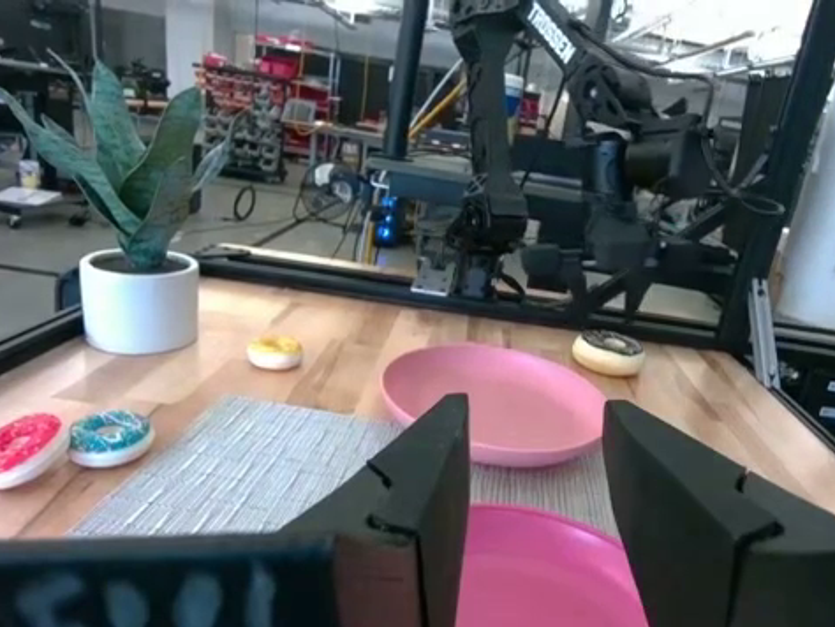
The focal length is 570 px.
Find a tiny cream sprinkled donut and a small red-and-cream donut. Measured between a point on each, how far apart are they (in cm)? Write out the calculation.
Tiny cream sprinkled donut: pixel (273, 353), depth ~ 48.2 cm
Small red-and-cream donut: pixel (23, 448), depth ~ 30.3 cm
Offset in the image plane ~ 7.9 cm
Depth offset = 48.2 - 30.3 = 17.9 cm
Distance = sqrt(offset in the image plane**2 + depth offset**2) = sqrt(7.9**2 + 17.9**2) = 19.6 cm
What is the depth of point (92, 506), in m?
0.309
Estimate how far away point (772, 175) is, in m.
0.623
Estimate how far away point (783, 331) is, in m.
0.736
